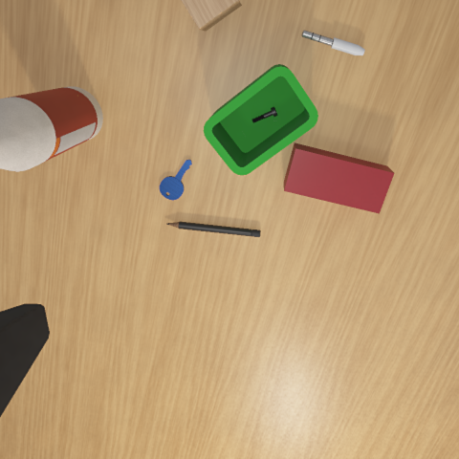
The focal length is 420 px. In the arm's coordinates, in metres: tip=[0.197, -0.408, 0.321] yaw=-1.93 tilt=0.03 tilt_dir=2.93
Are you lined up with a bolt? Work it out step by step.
Bolt: pixel (266, 115)
Where the gripper would land: (270, 111)
Offset right in the picture ≈ -0.004 m
Offset up in the picture ≈ -0.004 m
Picture right, in the arm's axes = (cos(yaw), sin(yaw)) = (cos(-1.93), sin(-1.93)) = (-0.352, -0.936)
Picture up, in the arm's axes = (-sin(yaw), cos(yaw)) = (0.936, -0.352)
Move = offset right · picture right + offset up · picture up = -0.004 · (-0.352, -0.936) + (-0.004) · (0.936, -0.352) = (-0.002, 0.005) m
Goal = tip + move = (0.197, -0.408) + (-0.002, 0.005) = (0.195, -0.403) m
Distance to move = √((-0.002)² + 0.005²) = 0.005 m
Lined up (within 0.02 m)? 0.005 < 0.02, so yes
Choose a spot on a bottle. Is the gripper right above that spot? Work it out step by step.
Bottle: pixel (22, 131)
Where the gripper would land: (270, 111)
Offset right in the picture ≈ -0.177 m
Offset up in the picture ≈ -0.001 m
Picture right, in the arm's axes = (cos(yaw), sin(yaw)) = (cos(-1.93), sin(-1.93)) = (-0.352, -0.936)
Picture up, in the arm's axes = (-sin(yaw), cos(yaw)) = (0.936, -0.352)
Move = offset right · picture right + offset up · picture up = -0.177 · (-0.352, -0.936) + (-0.001) · (0.936, -0.352) = (0.061, 0.166) m
Goal = tip + move = (0.197, -0.408) + (0.061, 0.166) = (0.258, -0.242) m
Distance to move = √(0.061² + 0.166²) = 0.177 m
Lined up (within 0.02 m)? 0.177 ≥ 0.02, so no
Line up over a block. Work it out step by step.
Block: pixel (337, 178)
Where the gripper would land: (270, 111)
Offset right in the picture ≈ 0.069 m
Offset up in the picture ≈ -0.062 m
Picture right, in the arm's axes = (cos(yaw), sin(yaw)) = (cos(-1.93), sin(-1.93)) = (-0.352, -0.936)
Picture up, in the arm's axes = (-sin(yaw), cos(yaw)) = (0.936, -0.352)
Move = offset right · picture right + offset up · picture up = 0.069 · (-0.352, -0.936) + (-0.062) · (0.936, -0.352) = (-0.082, -0.043) m
Goal = tip + move = (0.197, -0.408) + (-0.082, -0.043) = (0.115, -0.451) m
Distance to move = √((-0.082)² + (-0.043)²) = 0.093 m
Lined up to begin with (within 0.02 m)? 0.093 ≥ 0.02, so no
